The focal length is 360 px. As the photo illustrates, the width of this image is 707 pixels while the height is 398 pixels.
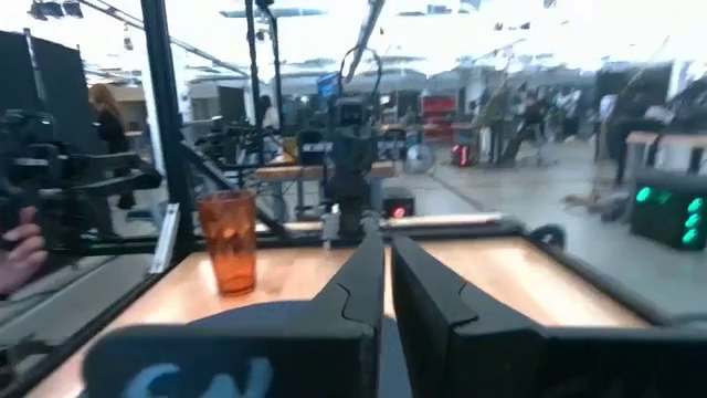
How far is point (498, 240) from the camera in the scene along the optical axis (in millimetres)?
774

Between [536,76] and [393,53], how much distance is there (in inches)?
79.08

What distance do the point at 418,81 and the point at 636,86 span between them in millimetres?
2516

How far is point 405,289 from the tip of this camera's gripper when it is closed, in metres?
0.02

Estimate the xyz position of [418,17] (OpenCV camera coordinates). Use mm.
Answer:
(900, -2430, 4845)

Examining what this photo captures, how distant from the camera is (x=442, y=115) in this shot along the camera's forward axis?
5.08 metres

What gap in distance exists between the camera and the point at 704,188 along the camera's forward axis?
2.36 meters

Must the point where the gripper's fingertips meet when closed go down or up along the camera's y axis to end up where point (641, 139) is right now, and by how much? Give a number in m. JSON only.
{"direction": "up", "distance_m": 0.478}

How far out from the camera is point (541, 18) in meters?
4.69

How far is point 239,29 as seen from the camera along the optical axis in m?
4.53

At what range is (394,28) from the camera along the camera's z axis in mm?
4875

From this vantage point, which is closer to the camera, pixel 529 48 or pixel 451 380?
pixel 451 380

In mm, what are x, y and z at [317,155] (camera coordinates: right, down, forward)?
(-59, -69, 611)

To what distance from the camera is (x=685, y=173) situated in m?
2.56

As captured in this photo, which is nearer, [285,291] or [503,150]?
[285,291]

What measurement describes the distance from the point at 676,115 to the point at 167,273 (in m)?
3.88

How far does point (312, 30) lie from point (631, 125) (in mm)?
3691

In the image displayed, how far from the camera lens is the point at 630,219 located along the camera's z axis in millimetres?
2889

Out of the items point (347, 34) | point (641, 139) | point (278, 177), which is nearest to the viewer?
point (278, 177)

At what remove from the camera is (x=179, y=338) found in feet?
0.11

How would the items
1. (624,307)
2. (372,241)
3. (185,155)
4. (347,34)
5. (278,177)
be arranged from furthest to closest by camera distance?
(347,34) > (278,177) > (185,155) > (624,307) > (372,241)

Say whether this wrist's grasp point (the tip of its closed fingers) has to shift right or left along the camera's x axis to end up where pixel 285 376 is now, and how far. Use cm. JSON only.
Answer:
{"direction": "left", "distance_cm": 1.7}

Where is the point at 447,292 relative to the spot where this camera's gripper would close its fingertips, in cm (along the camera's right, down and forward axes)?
(0.8, 0.0, -4.0)

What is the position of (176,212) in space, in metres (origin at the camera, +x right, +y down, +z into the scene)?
(-0.377, 0.037, 0.763)

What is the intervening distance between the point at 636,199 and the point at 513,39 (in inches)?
116.63

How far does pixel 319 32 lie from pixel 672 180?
398.0 cm

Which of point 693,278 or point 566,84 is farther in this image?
point 566,84
